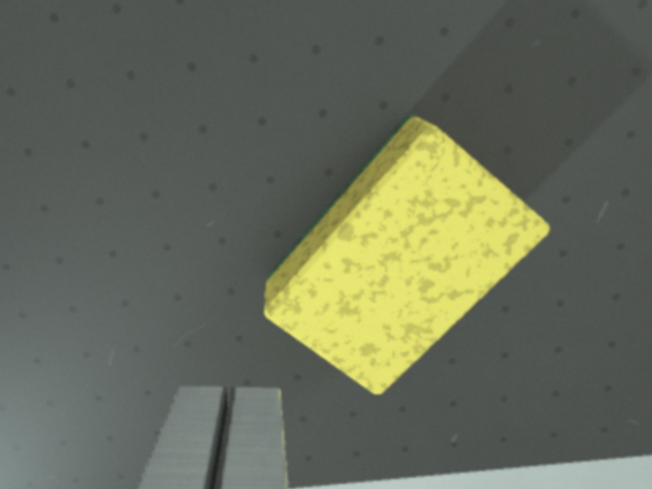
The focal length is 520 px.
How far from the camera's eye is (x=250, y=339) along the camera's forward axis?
253 millimetres

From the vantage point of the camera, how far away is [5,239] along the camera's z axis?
224 mm

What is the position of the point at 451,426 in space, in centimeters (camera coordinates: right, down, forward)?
(6.3, 9.4, 28.1)

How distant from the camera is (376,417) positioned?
27.5cm

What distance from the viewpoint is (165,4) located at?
19.6 cm

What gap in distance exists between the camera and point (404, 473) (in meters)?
0.29

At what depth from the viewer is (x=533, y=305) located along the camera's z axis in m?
0.26

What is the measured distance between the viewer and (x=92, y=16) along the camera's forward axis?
195 millimetres

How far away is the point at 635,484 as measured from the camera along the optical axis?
304 mm
